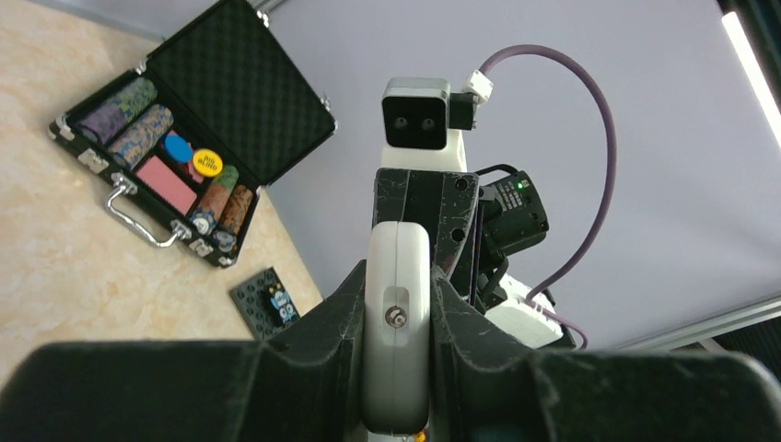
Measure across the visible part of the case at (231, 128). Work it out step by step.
Actual span ~ 40.1 cm
Opposite edges: (111, 215), (303, 77)
Span in pixels = sqrt((303 - 111)**2 + (215 - 77)**2) = 236 px
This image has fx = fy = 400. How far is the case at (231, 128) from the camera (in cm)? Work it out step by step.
Depth = focal length * actual span / span in pixels = 400 * 40.1 / 236 = 68.0 cm
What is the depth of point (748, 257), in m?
0.78
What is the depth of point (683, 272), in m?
0.81
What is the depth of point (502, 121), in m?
0.83
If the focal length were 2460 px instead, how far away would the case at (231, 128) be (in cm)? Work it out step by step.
Depth = focal length * actual span / span in pixels = 2460 * 40.1 / 236 = 418.0 cm
